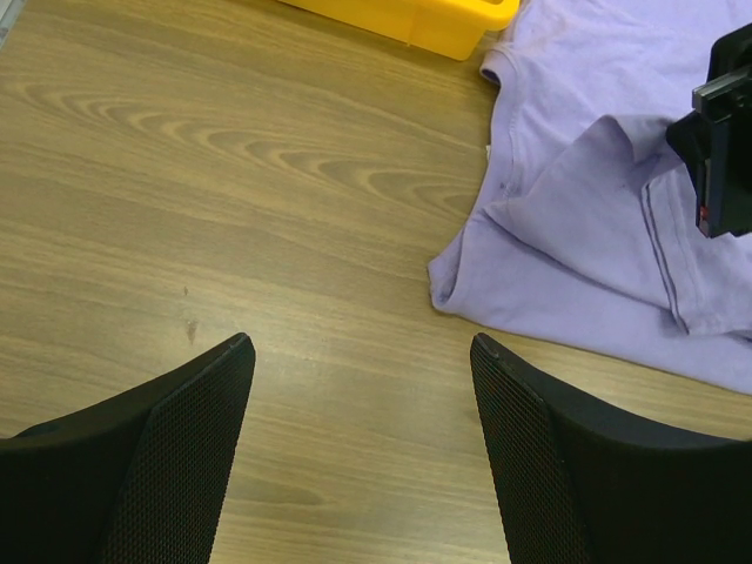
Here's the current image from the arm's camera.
<question>Which vertical direction in the image is the purple cloth near (581, 249) from the yellow bin near (448, 28)? Answer up or down.</question>
<answer>down</answer>
<question>State whether the purple cloth near (581, 249) lies to the right or left of the yellow bin near (448, 28) as seen in the image.</question>
<answer>right</answer>
